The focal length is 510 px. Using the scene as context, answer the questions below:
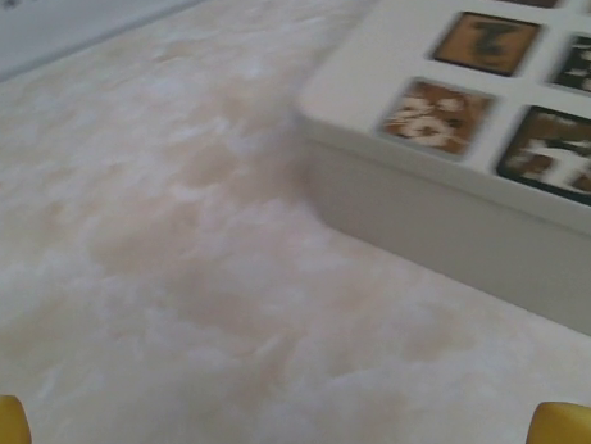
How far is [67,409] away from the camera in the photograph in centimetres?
24.4

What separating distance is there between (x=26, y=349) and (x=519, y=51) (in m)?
0.289

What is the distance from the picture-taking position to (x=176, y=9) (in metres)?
0.485

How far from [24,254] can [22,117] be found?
147 mm

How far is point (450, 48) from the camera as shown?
0.232 metres

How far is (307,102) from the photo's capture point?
22.8cm

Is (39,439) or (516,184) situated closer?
(516,184)

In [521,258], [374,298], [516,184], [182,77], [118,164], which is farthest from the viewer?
[182,77]

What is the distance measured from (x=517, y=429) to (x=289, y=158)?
197mm

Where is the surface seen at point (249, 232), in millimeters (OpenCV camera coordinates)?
(-27, 7, 294)

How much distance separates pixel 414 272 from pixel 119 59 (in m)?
0.314

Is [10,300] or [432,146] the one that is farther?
[10,300]

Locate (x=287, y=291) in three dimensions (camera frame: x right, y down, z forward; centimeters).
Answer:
(-0.4, 3.7, 26.7)

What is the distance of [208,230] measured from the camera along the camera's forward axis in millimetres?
300

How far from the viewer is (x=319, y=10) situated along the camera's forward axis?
1.381 ft

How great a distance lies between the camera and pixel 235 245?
0.953ft

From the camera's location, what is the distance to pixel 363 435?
0.714 feet

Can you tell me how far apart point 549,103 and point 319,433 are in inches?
6.56

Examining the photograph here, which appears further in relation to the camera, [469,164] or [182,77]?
[182,77]

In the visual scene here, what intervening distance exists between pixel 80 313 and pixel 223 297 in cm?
8.4

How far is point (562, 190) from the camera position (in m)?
0.178

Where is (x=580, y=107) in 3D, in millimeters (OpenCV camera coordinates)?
(109, -44, 199)

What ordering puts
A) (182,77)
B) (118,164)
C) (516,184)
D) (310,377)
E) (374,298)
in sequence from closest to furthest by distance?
(516,184) → (310,377) → (374,298) → (118,164) → (182,77)
